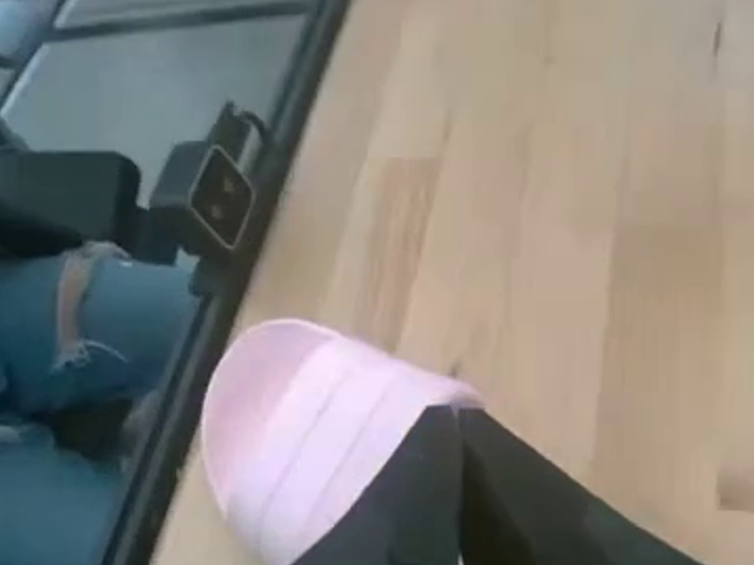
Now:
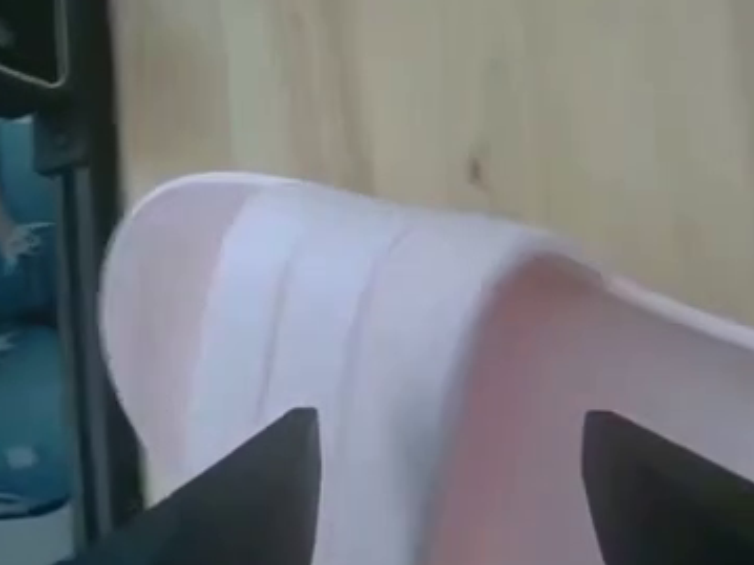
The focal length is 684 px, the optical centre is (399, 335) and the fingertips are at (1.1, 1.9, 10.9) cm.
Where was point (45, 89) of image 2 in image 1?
[225, 248]
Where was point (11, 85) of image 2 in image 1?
[210, 240]
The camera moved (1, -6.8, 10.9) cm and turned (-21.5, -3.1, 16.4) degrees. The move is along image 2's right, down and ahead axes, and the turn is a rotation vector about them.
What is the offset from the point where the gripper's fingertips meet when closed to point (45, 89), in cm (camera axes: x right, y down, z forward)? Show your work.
Same point in image 1: (225, 248)
Lens distortion: small
With the camera's turn undone = (225, 248) rotated by (21.5, 3.1, -16.4) degrees = (188, 24)
Disparity in x = 188 − 45 = 143 px
Pixels from centre = 188 − 399 = -211 px
Depth = (focal length × move right − pixels from centre × move ahead) ÷ disparity = (684 × 1 − (-211) × 10.9) ÷ 143 = (684 − (-2299.9)) ÷ 143 = 2983.9 ÷ 143 = 20.9 cm
Right of the camera ≈ -11.0 cm
Down from the camera ≈ -7.6 cm
Offset = (right, down, depth) − fingertips = (-11.0, -7.6, 20.9) − (1.1, 1.9, 10.9) = (-12.1, -9.5, 10.0) cm
If I closed now, would that point be between the fingertips? no
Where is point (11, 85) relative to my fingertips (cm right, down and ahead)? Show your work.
Same point in image 1: (210, 240)
Lens distortion: small
With the camera's turn undone = (210, 240) rotated by (21.5, 3.1, -16.4) degrees = (170, 20)
Disparity in x = 170 − 11 = 159 px
Pixels from centre = 170 − 399 = -229 px
Depth = (focal length × move right − pixels from centre × move ahead) ÷ disparity = (684 × 1 − (-229) × 10.9) ÷ 159 = (684 − (-2496.1)) ÷ 159 = 3180.1 ÷ 159 = 20.0 cm
Right of the camera ≈ -11.5 cm
Down from the camera ≈ -7.4 cm
Offset = (right, down, depth) − fingertips = (-11.5, -7.4, 20.0) − (1.1, 1.9, 10.9) = (-12.6, -9.3, 9.1) cm
If I closed now, would that point be between the fingertips? no
